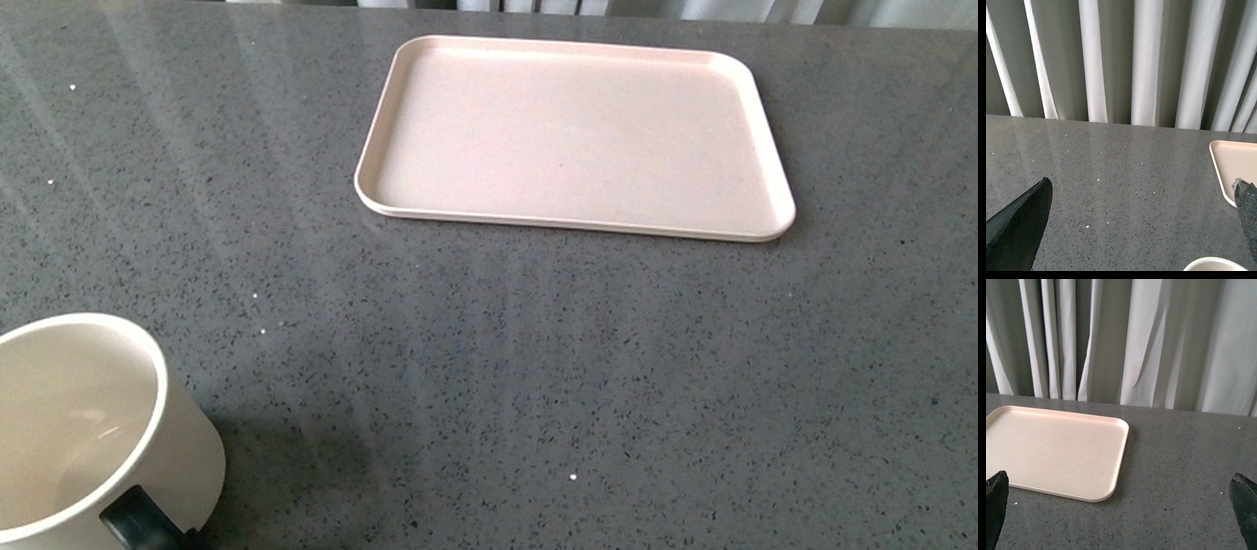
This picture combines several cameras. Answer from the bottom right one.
the plate at <1040, 451> offset from gripper (L/R) (m; use signs: + is right) = -0.11
remaining stroke from the gripper tips to the plate at <1040, 451> (m) = 0.32
